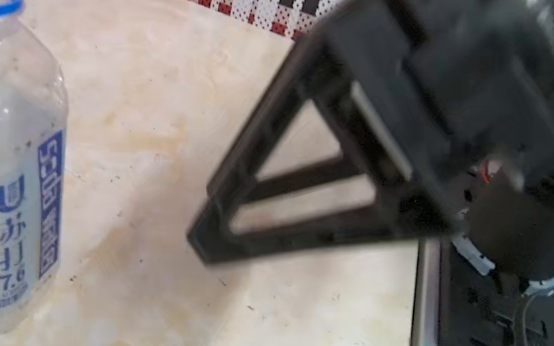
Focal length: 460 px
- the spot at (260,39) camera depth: 561 millimeters.
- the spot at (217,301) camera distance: 257 millimeters.
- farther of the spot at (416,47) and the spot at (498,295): The spot at (498,295).
